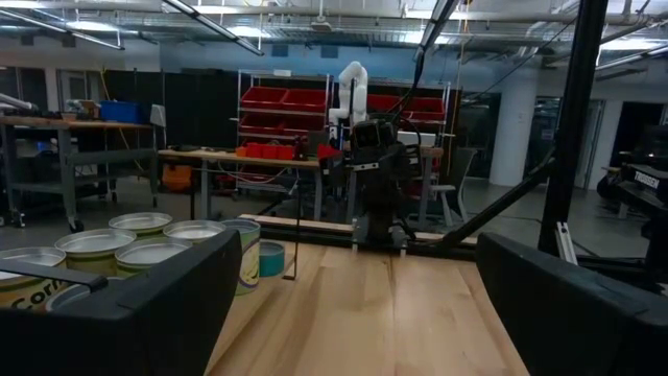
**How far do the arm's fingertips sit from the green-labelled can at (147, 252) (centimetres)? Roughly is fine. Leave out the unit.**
29

